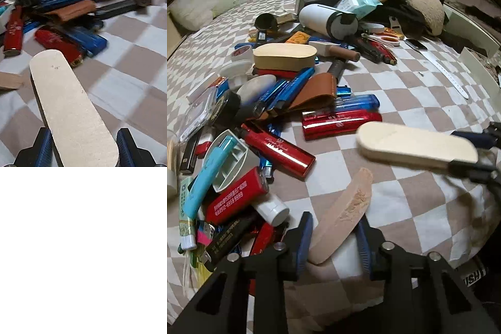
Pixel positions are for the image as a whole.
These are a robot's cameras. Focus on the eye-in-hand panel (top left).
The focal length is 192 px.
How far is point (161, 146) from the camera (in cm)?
11.8
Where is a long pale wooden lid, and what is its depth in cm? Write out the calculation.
Position in the image: (70, 115)
Endpoints: (47, 127), (96, 110)
Size in the image = √((96 - 47)² + (127 - 110)²) = 52 px
Physical size ≈ 3.3 cm
Distance = focal length · physical size / size in the image = 192 · 3.3 / 52 = 12.2 cm
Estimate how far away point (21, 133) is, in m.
0.145
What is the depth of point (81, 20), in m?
0.214
